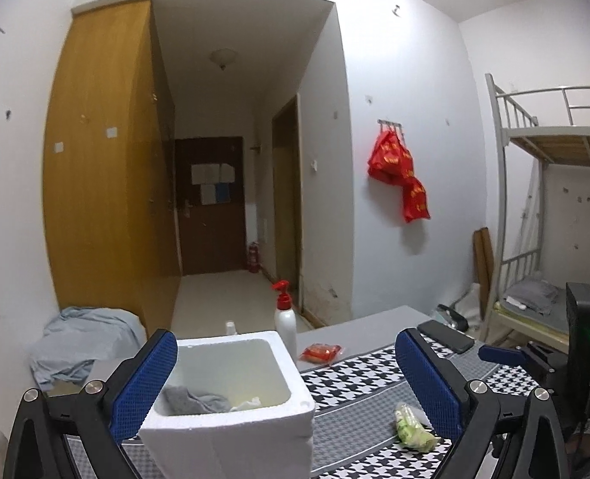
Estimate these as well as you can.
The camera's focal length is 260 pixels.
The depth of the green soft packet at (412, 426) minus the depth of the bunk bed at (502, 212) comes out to -86.1 cm.
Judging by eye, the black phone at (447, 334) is 57.6 cm from the camera.
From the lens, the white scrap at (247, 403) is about 26.5 cm away.
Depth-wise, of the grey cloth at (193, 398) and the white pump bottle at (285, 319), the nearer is the grey cloth.
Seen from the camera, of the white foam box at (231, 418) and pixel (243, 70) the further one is pixel (243, 70).
